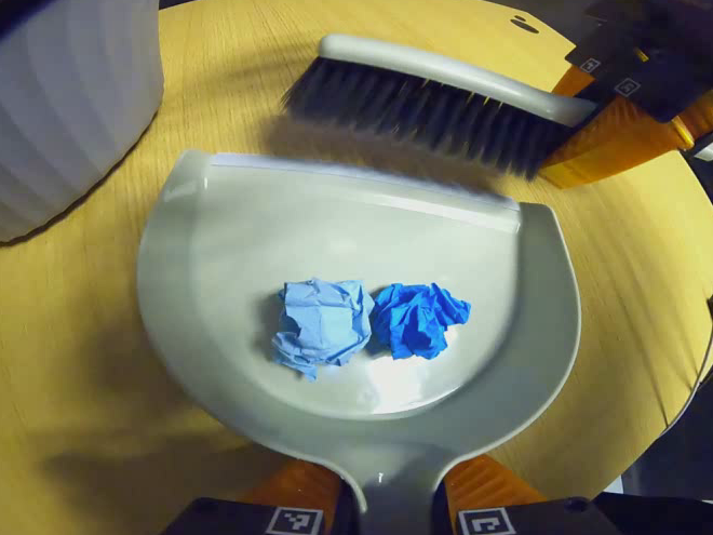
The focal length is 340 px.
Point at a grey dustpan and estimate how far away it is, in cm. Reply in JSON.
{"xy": [239, 273], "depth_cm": 14.2}
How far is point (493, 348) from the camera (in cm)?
16.4
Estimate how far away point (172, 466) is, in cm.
13.4
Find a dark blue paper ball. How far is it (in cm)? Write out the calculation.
Pixel: (415, 319)
Opposite edges: (371, 321), (467, 321)
Apparent size = 467 − 371 = 96 px
Actual size ≈ 4.2 cm
Distance from the camera = focal length × actual size ÷ apparent size = 340 × 4.2 ÷ 96 = 14.9 cm
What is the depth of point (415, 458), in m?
0.113
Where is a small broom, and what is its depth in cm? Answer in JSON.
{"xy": [434, 95], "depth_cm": 12.6}
